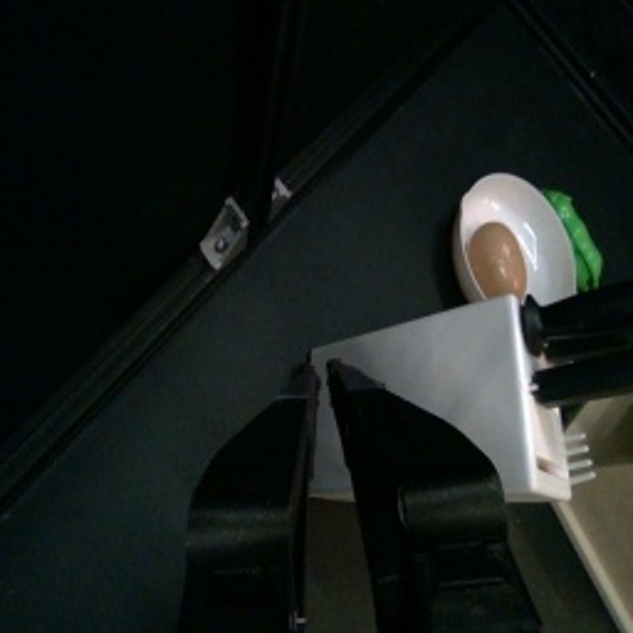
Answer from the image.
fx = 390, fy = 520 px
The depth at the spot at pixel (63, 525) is 306 mm.
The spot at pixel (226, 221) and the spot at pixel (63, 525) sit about 238 mm from each other.
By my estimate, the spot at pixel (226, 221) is 380 mm from the camera.
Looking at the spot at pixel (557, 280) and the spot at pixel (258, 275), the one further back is the spot at pixel (557, 280).
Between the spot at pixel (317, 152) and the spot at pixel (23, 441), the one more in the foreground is the spot at pixel (23, 441).
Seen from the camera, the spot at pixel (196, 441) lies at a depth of 347 mm.
